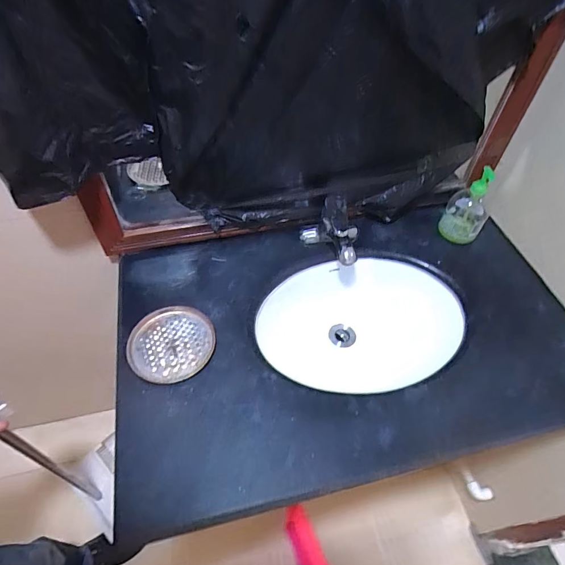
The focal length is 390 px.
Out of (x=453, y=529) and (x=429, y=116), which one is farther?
(x=453, y=529)

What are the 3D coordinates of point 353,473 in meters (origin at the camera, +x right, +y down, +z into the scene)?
(0.101, 0.273, 0.552)

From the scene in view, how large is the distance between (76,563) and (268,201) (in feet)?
3.358

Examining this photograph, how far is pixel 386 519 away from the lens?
1196 mm

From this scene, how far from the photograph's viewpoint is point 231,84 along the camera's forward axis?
591 mm

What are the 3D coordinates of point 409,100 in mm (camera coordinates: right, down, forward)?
(215, -307, 654)

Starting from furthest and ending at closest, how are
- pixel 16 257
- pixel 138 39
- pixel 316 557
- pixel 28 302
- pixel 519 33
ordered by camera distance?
1. pixel 316 557
2. pixel 28 302
3. pixel 16 257
4. pixel 519 33
5. pixel 138 39

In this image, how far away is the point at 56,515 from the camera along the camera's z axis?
3.916 ft

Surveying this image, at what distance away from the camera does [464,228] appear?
0.827m

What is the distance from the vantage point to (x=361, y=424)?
595 mm

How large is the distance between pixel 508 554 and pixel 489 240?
3.099 ft

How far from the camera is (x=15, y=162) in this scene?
1.757ft

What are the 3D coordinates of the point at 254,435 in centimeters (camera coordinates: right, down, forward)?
(-4.2, 23.1, 58.3)

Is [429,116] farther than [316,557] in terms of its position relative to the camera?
No

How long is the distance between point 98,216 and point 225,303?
0.281 m

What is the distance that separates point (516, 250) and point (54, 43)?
2.949 ft

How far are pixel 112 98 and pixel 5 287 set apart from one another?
1.688ft

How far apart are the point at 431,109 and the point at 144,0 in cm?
49.2

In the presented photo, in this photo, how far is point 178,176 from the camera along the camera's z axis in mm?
640

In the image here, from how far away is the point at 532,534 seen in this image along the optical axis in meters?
0.955

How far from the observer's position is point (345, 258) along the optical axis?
0.752 m

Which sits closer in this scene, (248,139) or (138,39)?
(138,39)

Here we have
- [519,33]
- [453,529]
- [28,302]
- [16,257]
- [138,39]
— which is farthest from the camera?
[453,529]
